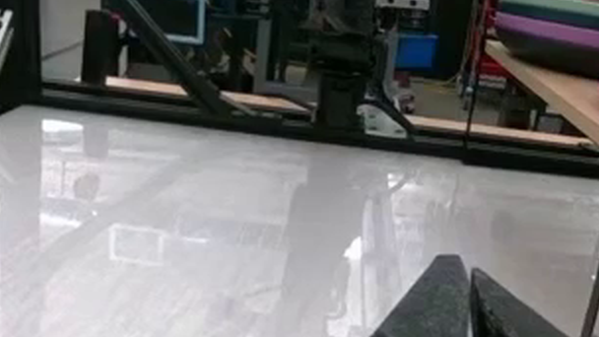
Input: Distance of point 278,292 from the lens? Reply in plain English.
Output: The camera's distance to point 278,292 comes out to 43 centimetres.
Input: How far into the scene is point 28,213, counting from the camera? Reply in plain English.
Output: The distance between the lens and point 28,213 is 51 centimetres.
Input: Of point 119,168 and point 32,231, which lies nearer to the camera? Reply in plain English.
Output: Comparing point 119,168 and point 32,231, the smaller distance from the camera belongs to point 32,231.
Input: Let me check the distance from point 278,292 to point 28,213. Reply in plain English.
Output: The distance from point 278,292 to point 28,213 is 20 centimetres.
Input: How far into the scene is point 308,306, counting from the camera? Reply in plain English.
Output: Point 308,306 appears at a camera distance of 42 centimetres.
Input: What's the camera depth reading for point 363,231? Reply in plain English.
Output: From where the picture was taken, point 363,231 is about 53 centimetres away.
Input: What's the as-the-crow-flies distance from point 286,2 to point 308,306? Reply in plain English.
Output: Point 286,2 and point 308,306 sit about 29 centimetres from each other.
